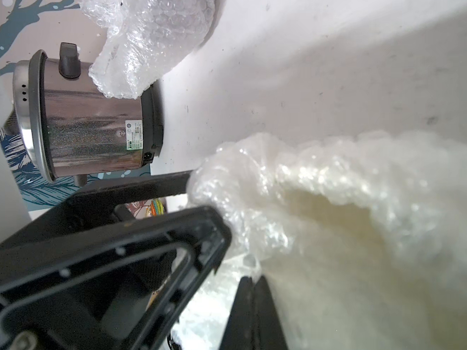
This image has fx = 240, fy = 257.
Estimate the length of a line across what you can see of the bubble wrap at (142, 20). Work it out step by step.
Actual size ≈ 12.0 cm
Edges: (94, 20), (212, 20)
Apparent size = 212 − 94 = 118 px
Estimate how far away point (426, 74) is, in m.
0.095
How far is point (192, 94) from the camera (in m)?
0.314
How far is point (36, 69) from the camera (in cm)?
34.6
